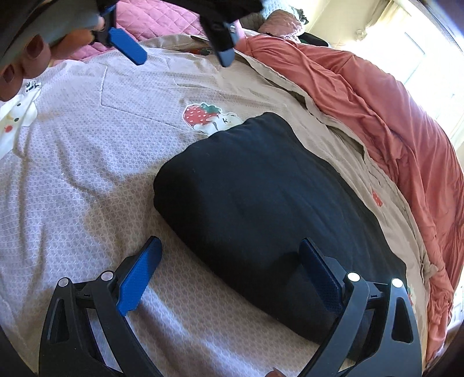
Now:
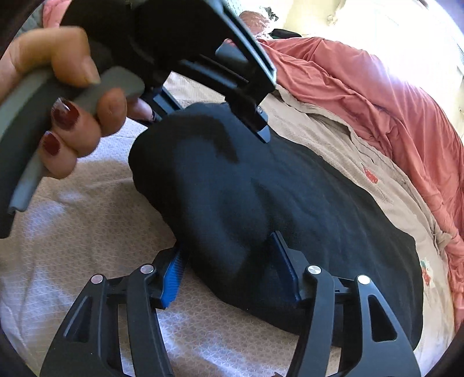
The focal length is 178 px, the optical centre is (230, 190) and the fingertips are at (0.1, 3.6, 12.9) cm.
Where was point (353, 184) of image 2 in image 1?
[363, 205]
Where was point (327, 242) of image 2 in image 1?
[342, 259]
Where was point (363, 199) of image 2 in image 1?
[370, 221]
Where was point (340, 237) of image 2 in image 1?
[352, 256]
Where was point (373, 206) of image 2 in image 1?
[376, 229]
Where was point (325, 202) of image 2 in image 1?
[343, 220]
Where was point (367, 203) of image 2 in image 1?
[372, 225]
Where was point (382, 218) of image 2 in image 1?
[381, 241]
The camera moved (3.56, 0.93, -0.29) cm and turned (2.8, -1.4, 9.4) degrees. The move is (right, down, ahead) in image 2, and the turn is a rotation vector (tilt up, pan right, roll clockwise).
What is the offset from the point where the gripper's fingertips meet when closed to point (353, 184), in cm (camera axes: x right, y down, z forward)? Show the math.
Same point in image 1: (363, 205)
Lens distortion: too large to triangulate
Depth ~ 21.8 cm
Right of the camera ~ 18.2 cm
Down from the camera ~ -1.0 cm
Offset = (right, down, depth) - fingertips = (18.2, -1.0, 21.8) - (0.1, 3.6, 12.9) = (18.1, -4.6, 8.9) cm
Between the fingers? no
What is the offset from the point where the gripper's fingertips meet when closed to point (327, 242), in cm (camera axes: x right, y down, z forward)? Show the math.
Same point in image 1: (342, 259)
Lens distortion: too large to triangulate
Depth ~ 12.9 cm
Right of the camera ~ 8.1 cm
Down from the camera ~ 4.3 cm
Offset = (right, down, depth) - fingertips = (8.1, 4.3, 12.9) - (0.1, 3.6, 12.9) = (8.0, 0.7, 0.0) cm
Between the fingers? no
